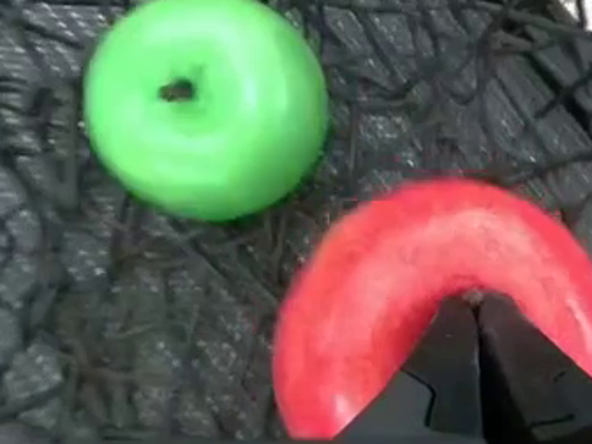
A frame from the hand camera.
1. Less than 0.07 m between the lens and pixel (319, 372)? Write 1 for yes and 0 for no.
0
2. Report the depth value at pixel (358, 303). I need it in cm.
10.9 cm
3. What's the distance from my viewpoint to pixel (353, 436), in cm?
5.9 cm
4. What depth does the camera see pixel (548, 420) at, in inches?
2.3 in
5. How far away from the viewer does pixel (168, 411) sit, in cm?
26.4 cm
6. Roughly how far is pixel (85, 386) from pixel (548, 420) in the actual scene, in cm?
24.6 cm
